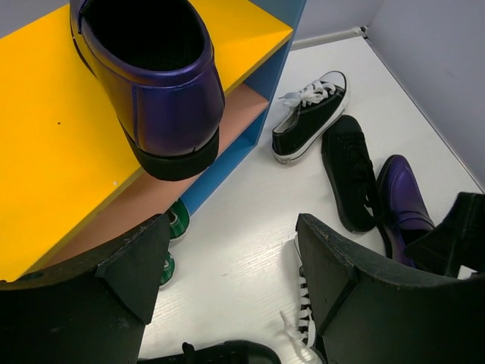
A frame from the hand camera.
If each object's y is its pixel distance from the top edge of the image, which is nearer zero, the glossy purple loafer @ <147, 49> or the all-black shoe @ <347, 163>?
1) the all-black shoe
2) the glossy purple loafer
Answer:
2
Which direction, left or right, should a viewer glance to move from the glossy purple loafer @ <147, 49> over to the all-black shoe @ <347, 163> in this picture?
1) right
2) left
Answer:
1
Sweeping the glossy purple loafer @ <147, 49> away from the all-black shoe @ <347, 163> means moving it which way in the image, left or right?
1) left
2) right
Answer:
1
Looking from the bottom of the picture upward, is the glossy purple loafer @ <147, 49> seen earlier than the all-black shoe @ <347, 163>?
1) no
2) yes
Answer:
1
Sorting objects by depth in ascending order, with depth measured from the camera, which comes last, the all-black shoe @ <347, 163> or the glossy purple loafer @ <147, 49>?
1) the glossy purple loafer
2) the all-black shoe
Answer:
2
